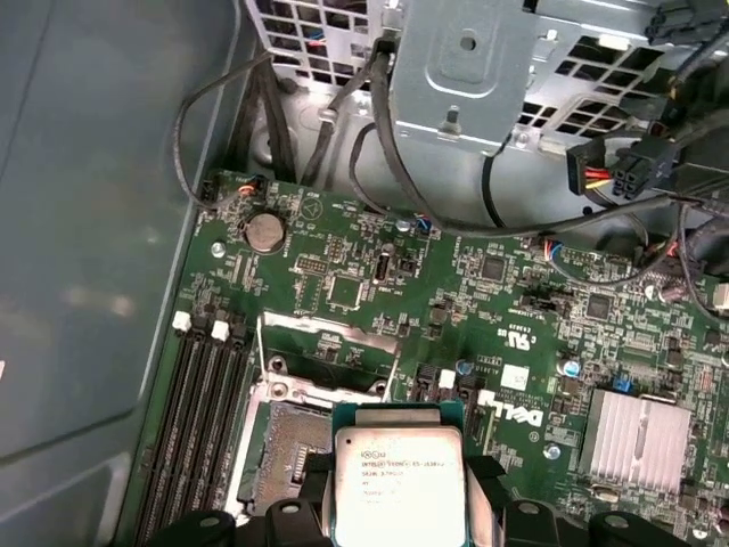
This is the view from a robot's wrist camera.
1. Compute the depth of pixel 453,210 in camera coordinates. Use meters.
0.254m.
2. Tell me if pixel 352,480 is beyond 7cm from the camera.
Yes.
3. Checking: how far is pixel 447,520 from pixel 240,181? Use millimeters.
193mm.
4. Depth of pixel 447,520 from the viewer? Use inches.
5.1in.
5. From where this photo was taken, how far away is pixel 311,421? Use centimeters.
23.2cm.
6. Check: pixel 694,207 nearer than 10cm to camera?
No.
